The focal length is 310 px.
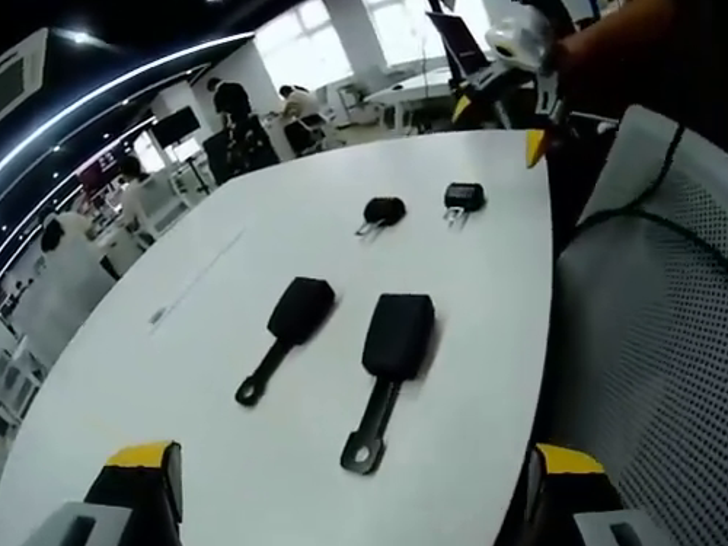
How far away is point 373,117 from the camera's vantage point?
13.268 feet

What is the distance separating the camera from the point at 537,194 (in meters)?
0.378

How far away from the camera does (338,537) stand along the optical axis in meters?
0.152

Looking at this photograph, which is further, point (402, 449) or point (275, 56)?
point (275, 56)

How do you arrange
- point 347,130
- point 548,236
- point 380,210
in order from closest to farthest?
1. point 548,236
2. point 380,210
3. point 347,130

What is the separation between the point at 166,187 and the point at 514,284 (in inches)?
128.35

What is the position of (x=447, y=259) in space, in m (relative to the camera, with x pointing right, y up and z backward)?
(0.093, 0.015, -0.335)

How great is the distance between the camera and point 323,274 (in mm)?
389

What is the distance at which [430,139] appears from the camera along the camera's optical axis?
68.2cm

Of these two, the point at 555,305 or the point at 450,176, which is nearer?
the point at 555,305

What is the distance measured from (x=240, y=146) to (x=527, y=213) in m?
2.902

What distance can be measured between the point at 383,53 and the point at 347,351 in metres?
4.772

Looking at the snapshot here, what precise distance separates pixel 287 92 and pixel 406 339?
14.503 ft

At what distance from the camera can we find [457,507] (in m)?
0.150

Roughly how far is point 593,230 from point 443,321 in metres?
0.185

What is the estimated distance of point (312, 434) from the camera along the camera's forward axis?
0.224m

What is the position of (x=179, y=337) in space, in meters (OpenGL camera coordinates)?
(-0.275, -0.091, -0.393)

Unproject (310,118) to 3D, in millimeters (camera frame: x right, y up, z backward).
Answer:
(-695, 2102, -3759)

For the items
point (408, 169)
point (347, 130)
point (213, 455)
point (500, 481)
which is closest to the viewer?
point (500, 481)

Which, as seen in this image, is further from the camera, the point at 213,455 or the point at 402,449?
the point at 213,455

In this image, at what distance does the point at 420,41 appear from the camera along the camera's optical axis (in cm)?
338.3

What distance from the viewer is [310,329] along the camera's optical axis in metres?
0.315

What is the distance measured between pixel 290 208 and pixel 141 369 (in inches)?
16.19
